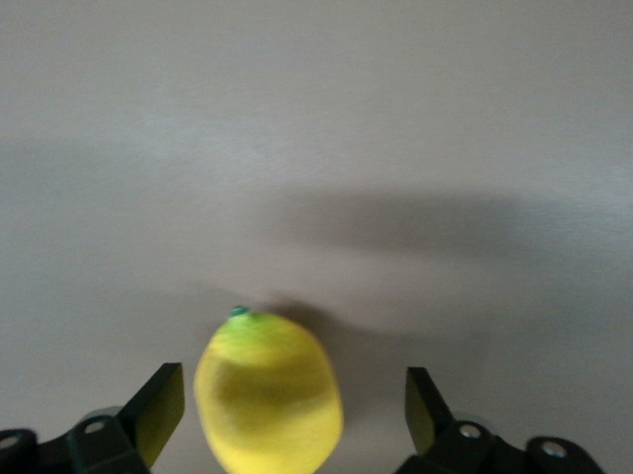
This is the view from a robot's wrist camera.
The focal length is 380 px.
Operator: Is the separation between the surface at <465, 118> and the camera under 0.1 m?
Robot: no
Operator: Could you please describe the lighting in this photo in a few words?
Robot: Dim with soft shadows
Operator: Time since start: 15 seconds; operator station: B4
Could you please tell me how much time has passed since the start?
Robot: 15 seconds have passed since the start.
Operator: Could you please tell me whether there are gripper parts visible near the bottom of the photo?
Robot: Yes, parts of a gripper are visible near the bottom.
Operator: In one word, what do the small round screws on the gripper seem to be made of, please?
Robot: Metal
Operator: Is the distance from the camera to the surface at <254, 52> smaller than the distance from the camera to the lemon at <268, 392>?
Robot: no
